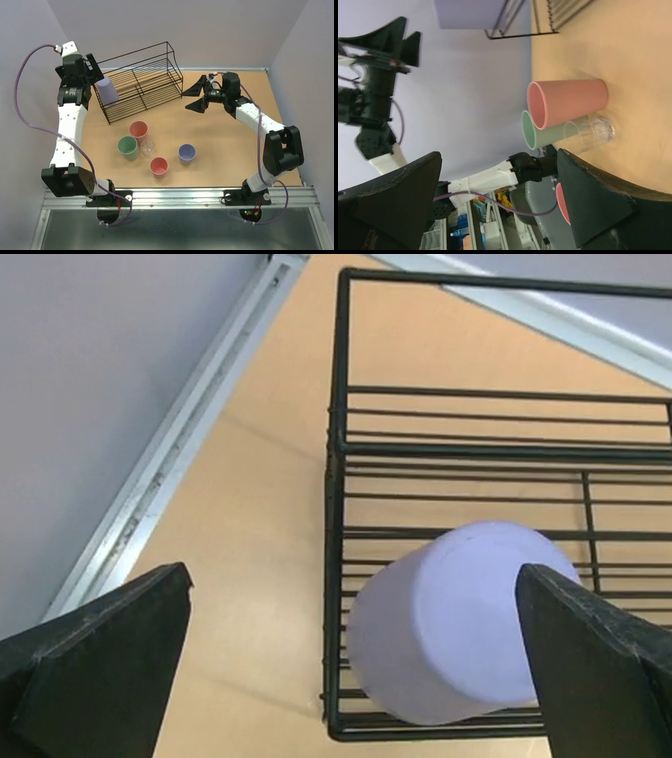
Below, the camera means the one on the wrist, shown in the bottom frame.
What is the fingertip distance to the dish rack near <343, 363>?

119 mm

